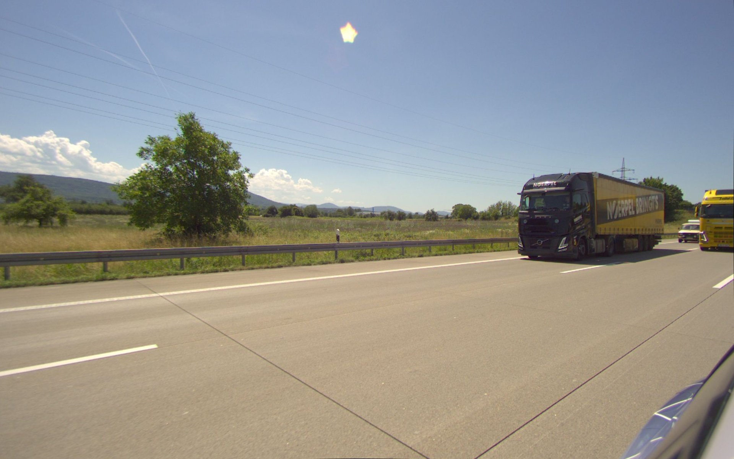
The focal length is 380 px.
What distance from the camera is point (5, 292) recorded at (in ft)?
26.8

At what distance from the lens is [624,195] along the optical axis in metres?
20.2

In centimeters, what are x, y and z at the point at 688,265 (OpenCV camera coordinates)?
(1209, 144, 1406)

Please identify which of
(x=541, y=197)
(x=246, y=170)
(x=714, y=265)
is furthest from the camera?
(x=246, y=170)

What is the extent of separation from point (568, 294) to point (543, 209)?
32.1ft

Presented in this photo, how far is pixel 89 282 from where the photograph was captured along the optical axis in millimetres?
9633

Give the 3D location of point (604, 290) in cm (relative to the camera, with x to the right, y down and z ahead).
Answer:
(545, 142, 854)

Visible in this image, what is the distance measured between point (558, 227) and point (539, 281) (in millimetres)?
7630

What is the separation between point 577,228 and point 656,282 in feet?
21.4

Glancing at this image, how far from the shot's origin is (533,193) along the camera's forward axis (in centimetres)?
1782

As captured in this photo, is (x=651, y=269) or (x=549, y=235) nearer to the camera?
(x=651, y=269)

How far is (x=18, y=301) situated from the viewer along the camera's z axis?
7.22 metres

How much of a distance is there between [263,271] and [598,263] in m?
12.4

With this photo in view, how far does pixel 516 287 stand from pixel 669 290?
11.0ft

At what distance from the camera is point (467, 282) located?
9.70 metres

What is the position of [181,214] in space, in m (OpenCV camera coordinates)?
(-10.10, -0.56, 21.21)

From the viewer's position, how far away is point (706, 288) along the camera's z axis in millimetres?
8989

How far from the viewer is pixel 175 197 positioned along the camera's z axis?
78.8ft

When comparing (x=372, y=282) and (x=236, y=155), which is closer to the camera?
(x=372, y=282)

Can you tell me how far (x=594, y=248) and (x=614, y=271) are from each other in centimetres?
598

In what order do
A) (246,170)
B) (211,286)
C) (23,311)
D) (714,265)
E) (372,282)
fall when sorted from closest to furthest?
(23,311)
(211,286)
(372,282)
(714,265)
(246,170)

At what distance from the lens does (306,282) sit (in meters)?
9.73

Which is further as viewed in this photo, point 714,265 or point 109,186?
point 109,186
